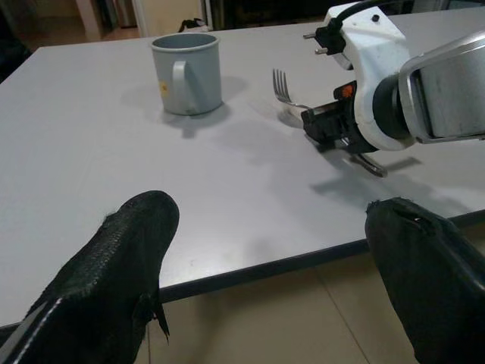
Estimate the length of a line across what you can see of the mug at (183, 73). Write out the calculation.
Actual size ≈ 7.2 cm
Opposite edges: (157, 75), (220, 72)
Apparent size = √((220 - 157)² + (75 - 72)²) = 63 px
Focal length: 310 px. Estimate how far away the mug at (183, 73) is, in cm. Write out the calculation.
Depth = focal length × actual size / apparent size = 310 × 7.2 / 63 = 35.4 cm
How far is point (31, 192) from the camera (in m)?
0.268
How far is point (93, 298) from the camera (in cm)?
5.7
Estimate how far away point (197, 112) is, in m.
0.373
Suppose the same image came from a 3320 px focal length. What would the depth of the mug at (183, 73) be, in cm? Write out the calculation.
Depth = focal length × actual size / apparent size = 3320 × 7.2 / 63 = 379.4 cm
